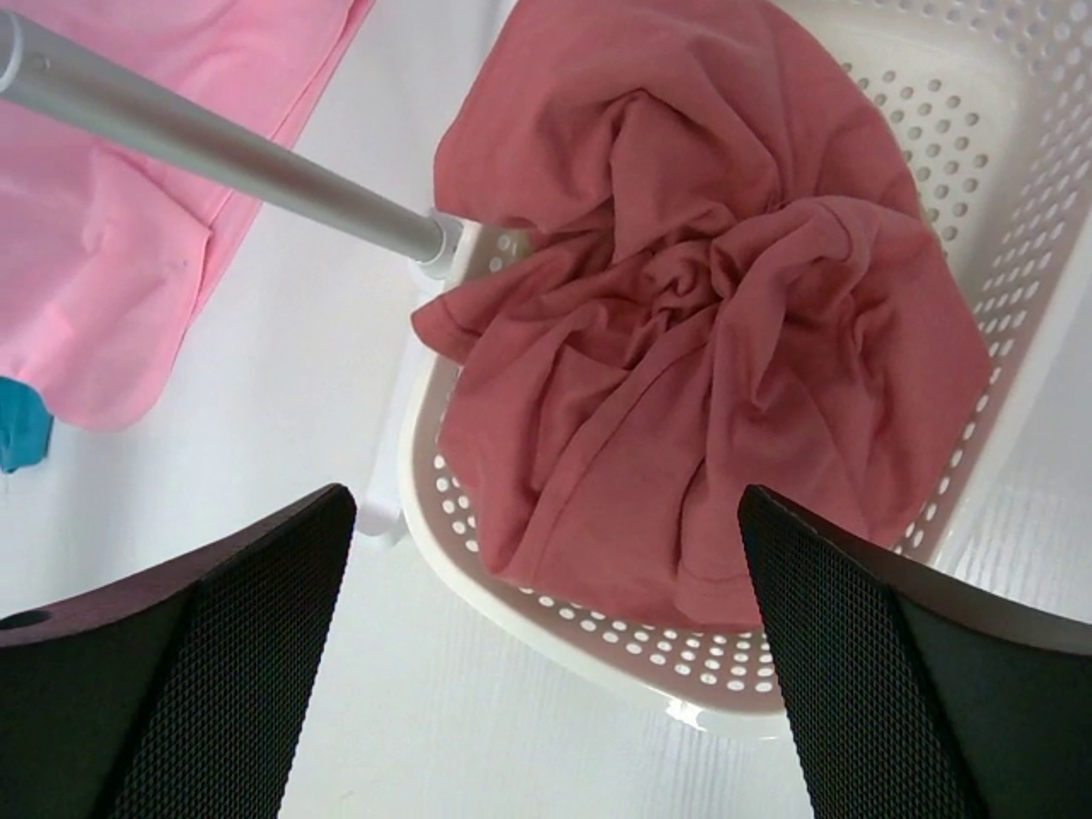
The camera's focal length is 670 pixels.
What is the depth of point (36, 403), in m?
0.566
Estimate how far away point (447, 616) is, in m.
0.417
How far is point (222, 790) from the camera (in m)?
0.093
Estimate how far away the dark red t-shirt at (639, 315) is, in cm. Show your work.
True size ≈ 23.2 cm
Opposite edges: (413, 315), (971, 315)
Size in pixels = 971 - 413 = 558 px
Depth = focal length · true size / size in pixels = 670 · 23.2 / 558 = 27.9 cm
